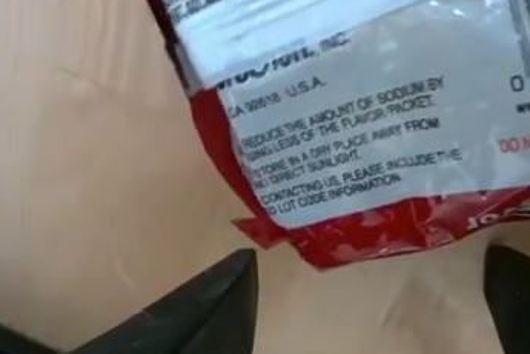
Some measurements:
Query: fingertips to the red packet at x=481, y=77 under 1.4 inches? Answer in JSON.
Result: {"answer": false}
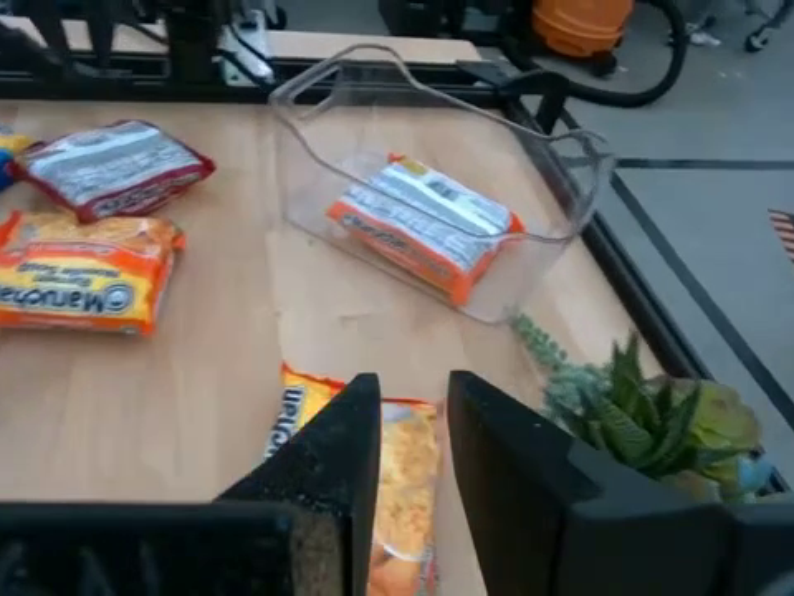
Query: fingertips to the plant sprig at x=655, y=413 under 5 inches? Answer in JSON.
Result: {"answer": false}
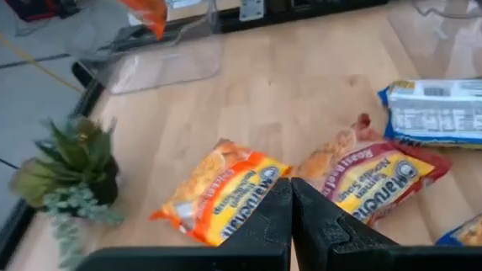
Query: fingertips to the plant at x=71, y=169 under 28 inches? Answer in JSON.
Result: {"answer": true}
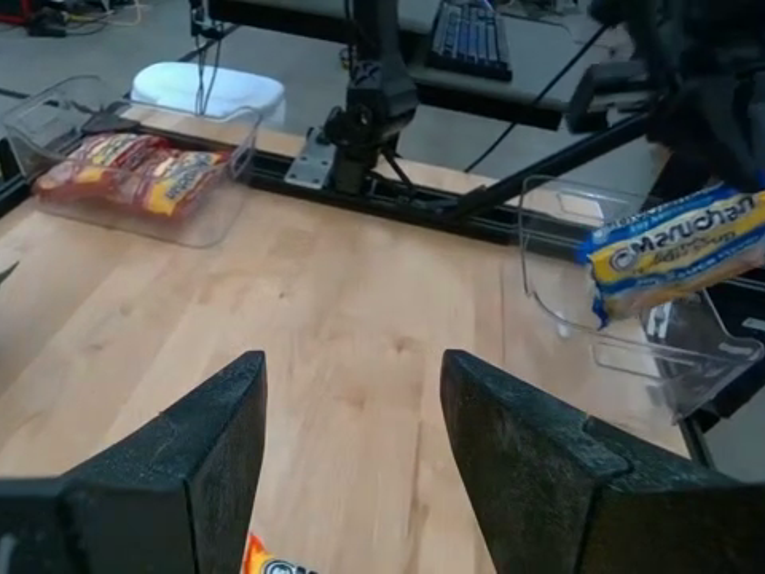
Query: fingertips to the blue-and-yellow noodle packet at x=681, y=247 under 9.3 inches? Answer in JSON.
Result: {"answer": false}
